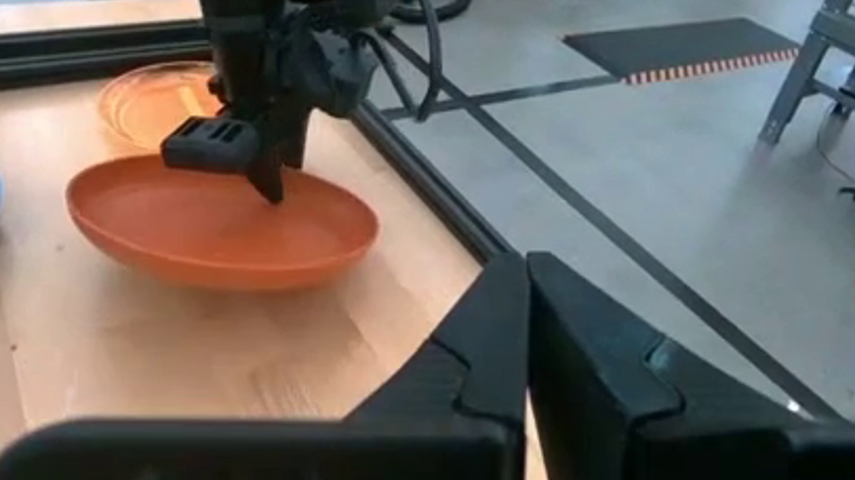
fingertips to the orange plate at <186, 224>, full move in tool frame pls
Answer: 0.191m to the left, 0.146m down, 0.317m forward.
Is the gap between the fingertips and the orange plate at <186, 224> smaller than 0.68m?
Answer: Yes.
